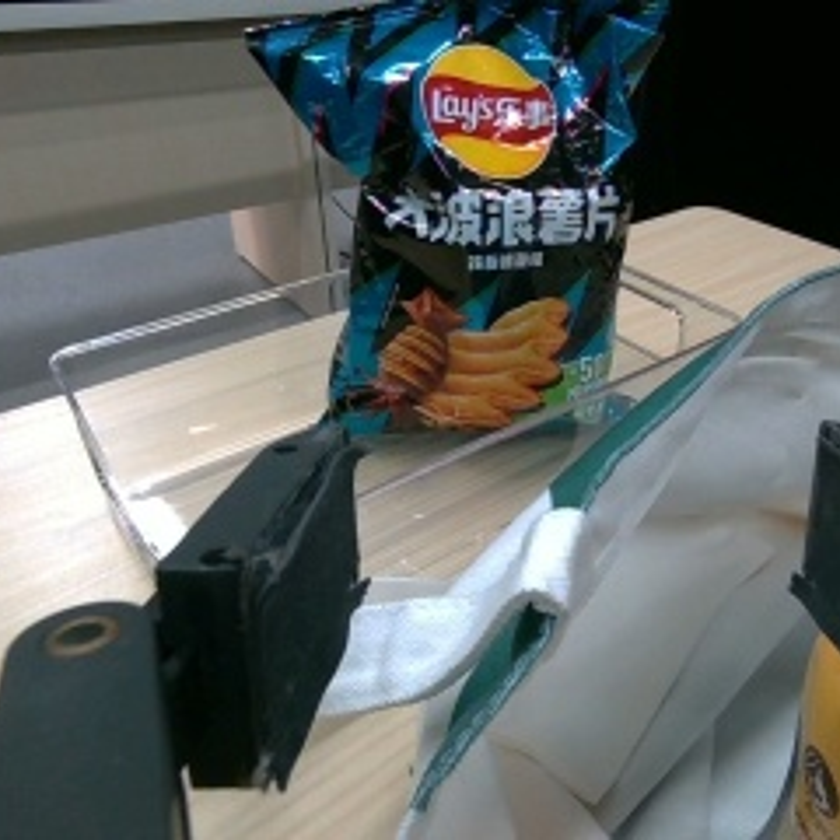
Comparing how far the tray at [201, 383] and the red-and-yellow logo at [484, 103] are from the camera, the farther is the tray.
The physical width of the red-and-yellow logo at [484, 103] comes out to 6 cm.
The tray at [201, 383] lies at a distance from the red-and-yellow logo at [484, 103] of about 23 cm.
